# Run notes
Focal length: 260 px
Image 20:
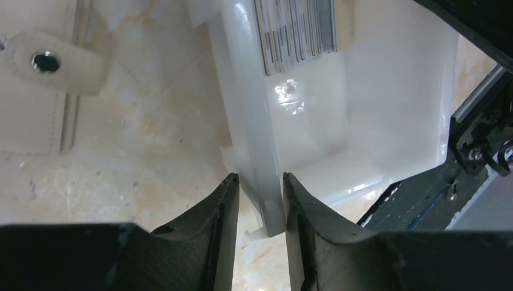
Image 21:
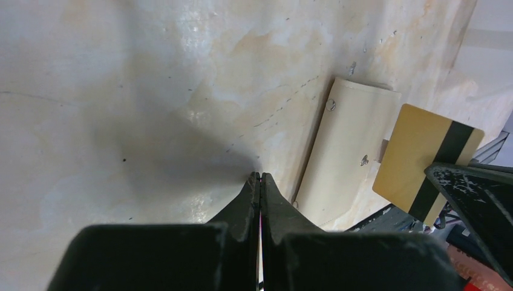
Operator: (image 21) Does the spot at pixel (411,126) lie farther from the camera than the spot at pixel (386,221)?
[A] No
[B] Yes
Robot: A
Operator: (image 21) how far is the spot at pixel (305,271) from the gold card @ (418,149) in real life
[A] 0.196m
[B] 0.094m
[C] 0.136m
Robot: A
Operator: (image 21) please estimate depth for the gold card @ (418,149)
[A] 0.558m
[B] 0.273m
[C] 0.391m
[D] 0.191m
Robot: D
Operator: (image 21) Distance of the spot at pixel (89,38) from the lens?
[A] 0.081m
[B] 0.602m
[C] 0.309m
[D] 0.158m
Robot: A
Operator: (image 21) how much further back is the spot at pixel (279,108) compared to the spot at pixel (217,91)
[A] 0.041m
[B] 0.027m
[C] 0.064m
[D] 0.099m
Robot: B
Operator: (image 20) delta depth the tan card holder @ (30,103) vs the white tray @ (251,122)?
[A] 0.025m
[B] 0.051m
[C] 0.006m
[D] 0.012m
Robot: A
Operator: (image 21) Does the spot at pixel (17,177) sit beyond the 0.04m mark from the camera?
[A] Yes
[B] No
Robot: A
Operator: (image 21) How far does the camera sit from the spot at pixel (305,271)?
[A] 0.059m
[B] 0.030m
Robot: B
